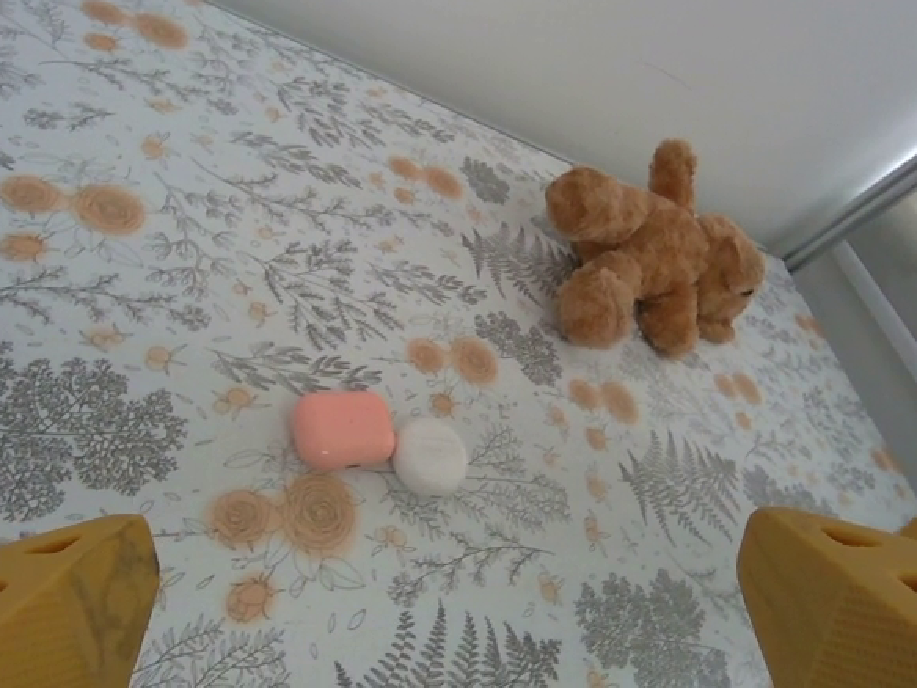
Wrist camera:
Direction to move the gripper sideways, away from the coral case near column 343, row 428: right.
Toward the coral case near column 343, row 428, the white case near column 429, row 456 needs a camera-frame move of 48mm left, 20mm up and 20mm back.
